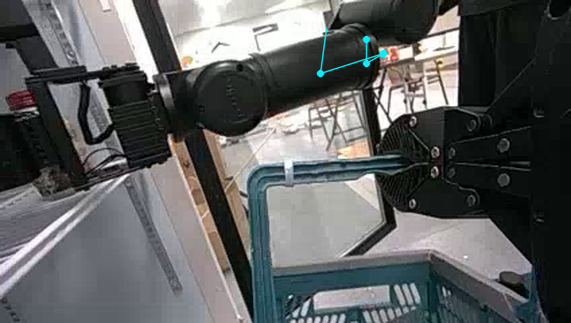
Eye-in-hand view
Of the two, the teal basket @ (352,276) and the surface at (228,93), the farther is the teal basket @ (352,276).
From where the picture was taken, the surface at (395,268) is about 40.0 centimeters away.
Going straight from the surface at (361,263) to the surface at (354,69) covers 25.6 centimeters.
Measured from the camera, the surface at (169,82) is 30.6 centimeters away.
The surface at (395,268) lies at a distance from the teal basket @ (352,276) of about 6.0 centimeters.
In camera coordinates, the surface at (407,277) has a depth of 39.8 centimeters.
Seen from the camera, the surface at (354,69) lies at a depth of 33.9 centimeters.
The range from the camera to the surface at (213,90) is 28.8 centimeters.
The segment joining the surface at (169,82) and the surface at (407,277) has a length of 38.9 centimeters.
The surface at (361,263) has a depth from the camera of 40.0 centimeters.
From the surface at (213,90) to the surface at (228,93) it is 1.5 centimeters.
